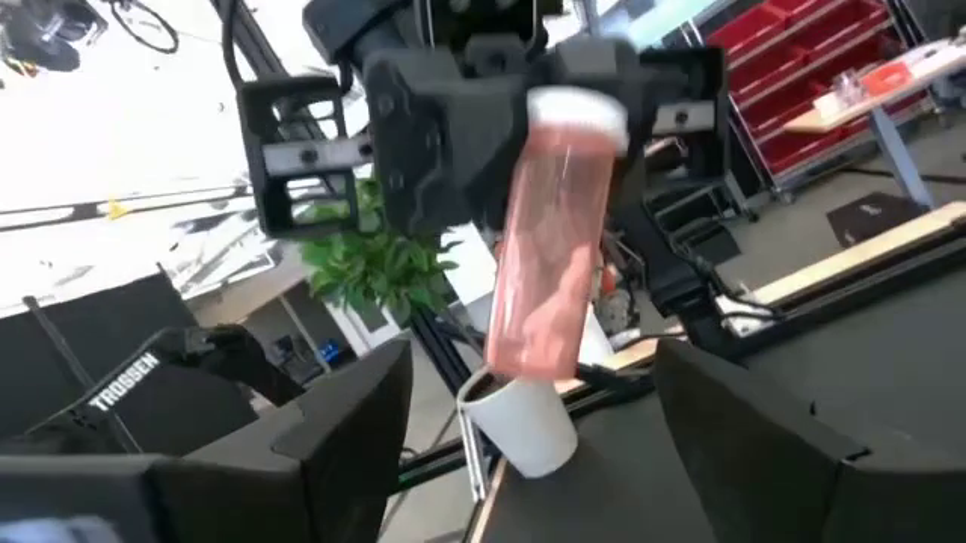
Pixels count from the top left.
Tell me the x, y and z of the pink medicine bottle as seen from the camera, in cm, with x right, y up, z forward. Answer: (2.0, 2.9, 10.9)
